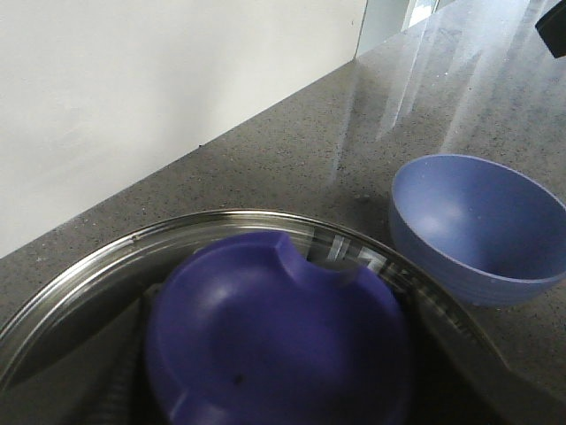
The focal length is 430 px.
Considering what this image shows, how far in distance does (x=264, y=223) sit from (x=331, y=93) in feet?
1.518

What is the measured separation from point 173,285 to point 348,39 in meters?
0.647

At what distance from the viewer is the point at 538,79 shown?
2.426 ft

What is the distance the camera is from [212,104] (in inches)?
18.57

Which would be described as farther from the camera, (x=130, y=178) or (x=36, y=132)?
(x=130, y=178)

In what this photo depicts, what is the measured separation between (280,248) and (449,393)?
0.149 ft

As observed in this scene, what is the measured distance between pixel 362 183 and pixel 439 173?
94mm

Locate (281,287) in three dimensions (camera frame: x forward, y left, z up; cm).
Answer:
(10.0, 0.0, -2.1)

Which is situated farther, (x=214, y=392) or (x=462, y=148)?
(x=462, y=148)

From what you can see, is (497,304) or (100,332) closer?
(100,332)

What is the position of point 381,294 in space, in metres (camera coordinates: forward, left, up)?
(0.098, -0.022, -0.022)

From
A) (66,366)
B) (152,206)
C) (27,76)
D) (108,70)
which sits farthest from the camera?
(152,206)

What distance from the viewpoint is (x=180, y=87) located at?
417 mm

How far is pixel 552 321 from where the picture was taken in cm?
35.9

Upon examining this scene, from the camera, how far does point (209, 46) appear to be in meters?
0.424

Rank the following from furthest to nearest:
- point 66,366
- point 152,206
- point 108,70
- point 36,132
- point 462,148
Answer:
1. point 462,148
2. point 152,206
3. point 108,70
4. point 36,132
5. point 66,366

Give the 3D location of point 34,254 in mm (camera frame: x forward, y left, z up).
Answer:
(355, 201, -48)

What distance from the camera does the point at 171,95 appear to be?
1.353 feet

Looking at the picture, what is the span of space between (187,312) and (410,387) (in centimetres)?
4.8

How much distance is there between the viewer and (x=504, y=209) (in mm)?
394

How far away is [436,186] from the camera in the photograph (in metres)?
0.401

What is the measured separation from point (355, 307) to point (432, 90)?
0.634 meters

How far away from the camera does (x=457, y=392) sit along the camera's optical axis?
7.3 cm
